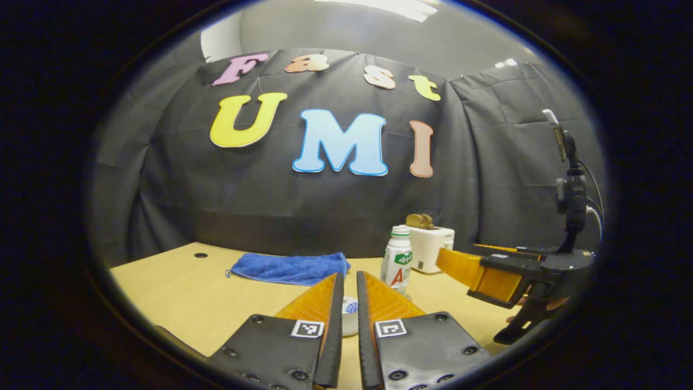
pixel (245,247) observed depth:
61.0 centimeters.
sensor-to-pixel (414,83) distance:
76.9 centimeters.
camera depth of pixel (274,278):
42.5 centimeters.
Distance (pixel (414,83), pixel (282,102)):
75.8 centimeters.
